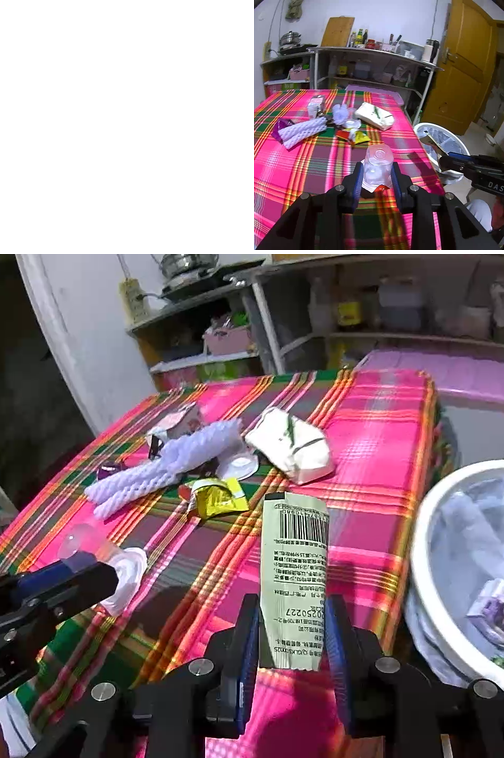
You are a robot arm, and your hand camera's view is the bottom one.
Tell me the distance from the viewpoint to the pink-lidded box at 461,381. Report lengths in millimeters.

772 mm

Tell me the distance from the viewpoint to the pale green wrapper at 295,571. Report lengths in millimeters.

128 mm

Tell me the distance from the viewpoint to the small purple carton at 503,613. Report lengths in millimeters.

287 mm

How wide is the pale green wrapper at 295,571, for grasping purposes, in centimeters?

2.6 cm

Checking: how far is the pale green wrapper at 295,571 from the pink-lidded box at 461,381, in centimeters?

91.4 cm

